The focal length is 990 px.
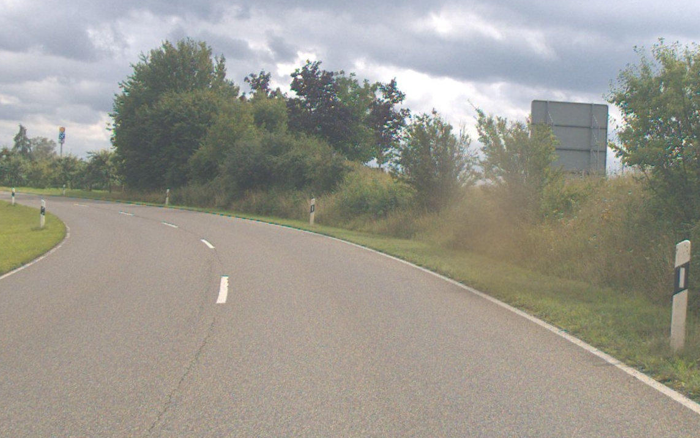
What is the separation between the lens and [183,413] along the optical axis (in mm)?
6950

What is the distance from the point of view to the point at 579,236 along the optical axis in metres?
20.0

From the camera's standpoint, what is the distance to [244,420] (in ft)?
22.3

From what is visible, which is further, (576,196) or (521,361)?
(576,196)

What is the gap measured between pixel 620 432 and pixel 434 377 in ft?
7.23

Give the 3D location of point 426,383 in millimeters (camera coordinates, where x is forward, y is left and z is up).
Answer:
(7874, -606, -1241)

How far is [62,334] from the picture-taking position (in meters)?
10.7

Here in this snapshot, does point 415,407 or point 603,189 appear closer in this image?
point 415,407

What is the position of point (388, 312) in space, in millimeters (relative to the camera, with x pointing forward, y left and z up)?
(12421, -492, -1111)

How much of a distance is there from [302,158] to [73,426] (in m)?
42.4

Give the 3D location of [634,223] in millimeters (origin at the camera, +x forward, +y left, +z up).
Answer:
(19282, -5597, -83)

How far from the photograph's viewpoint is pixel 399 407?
706 centimetres

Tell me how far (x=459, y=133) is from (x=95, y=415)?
26.1 metres

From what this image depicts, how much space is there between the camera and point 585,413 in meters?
6.84

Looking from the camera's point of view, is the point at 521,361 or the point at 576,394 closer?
the point at 576,394

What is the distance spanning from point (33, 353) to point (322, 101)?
60580 mm

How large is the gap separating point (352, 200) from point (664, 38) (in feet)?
81.1

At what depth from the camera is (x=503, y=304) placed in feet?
43.1

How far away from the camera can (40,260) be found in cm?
2145

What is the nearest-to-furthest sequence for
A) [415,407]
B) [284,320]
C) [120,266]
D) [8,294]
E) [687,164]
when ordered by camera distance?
[415,407]
[284,320]
[8,294]
[687,164]
[120,266]

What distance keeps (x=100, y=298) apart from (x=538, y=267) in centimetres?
903

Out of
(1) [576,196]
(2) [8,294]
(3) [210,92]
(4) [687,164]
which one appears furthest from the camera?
(3) [210,92]

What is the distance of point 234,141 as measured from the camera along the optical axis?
2408 inches
